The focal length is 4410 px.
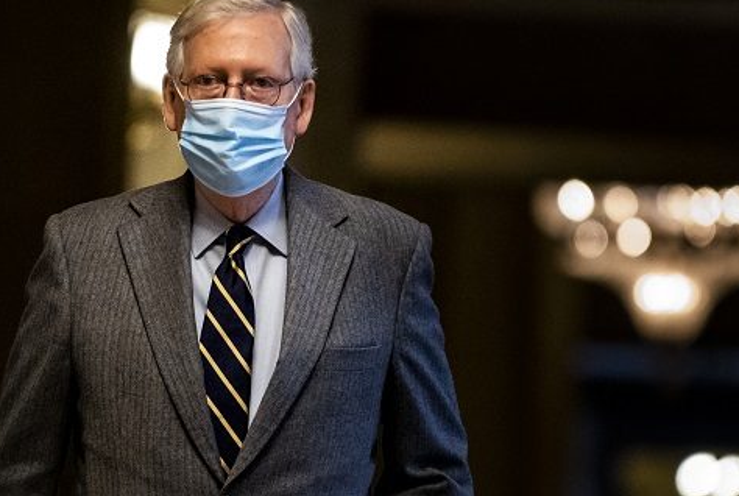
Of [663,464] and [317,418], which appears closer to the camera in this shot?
[317,418]

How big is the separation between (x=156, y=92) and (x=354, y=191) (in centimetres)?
388

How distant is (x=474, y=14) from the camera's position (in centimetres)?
1966

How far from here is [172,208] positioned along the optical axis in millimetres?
5938

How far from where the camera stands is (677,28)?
19336 mm

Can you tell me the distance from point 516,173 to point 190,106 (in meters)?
18.8

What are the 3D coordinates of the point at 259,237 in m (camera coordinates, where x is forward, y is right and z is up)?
(5.89, -0.15, 0.01)

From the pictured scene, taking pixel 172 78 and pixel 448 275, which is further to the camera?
pixel 448 275

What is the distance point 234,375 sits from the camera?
18.8 feet

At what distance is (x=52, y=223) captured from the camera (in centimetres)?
592

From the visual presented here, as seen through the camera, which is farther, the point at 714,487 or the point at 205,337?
the point at 714,487

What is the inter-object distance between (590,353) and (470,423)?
852cm

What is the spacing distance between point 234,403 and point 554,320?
24709 millimetres

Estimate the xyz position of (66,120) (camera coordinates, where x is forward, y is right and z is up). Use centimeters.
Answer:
(1125, -77, 32)

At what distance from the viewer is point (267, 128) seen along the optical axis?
5.75m

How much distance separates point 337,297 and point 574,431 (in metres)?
27.9

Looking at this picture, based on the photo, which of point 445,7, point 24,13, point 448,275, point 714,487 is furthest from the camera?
point 714,487

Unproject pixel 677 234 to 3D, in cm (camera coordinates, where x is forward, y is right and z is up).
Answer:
(2690, 188, 8)

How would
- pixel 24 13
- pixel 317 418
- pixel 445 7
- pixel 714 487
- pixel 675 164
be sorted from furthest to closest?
pixel 714 487 > pixel 675 164 > pixel 445 7 > pixel 24 13 > pixel 317 418

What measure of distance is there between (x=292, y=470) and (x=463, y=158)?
19.7 meters

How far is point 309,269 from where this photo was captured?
583 centimetres

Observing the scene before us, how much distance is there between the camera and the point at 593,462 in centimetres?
4045

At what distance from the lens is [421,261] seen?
6.03 meters
